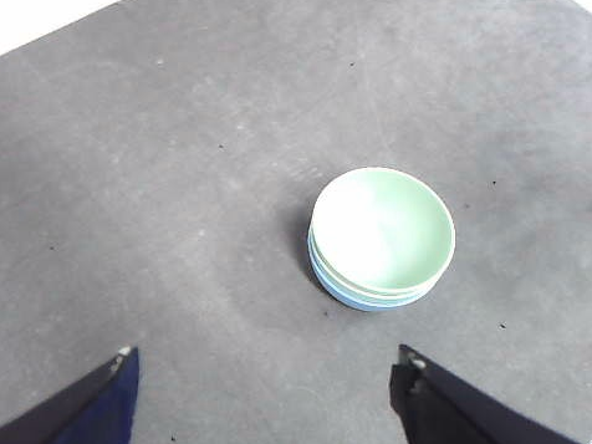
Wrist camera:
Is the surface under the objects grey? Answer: Yes, it's grey.
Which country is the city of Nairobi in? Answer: Kenya
Tell me the distance from the camera to the stacked bowls at pixel 382,239. Give it in m. Number only. Answer: 0.637
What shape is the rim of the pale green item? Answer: The rim of the pale green item is round.
what is distance between the spot at 398,368 and the stacked bowls at pixel 382,239
Give it in m. Number only. Answer: 0.516
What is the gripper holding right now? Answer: Nothing, it's empty.
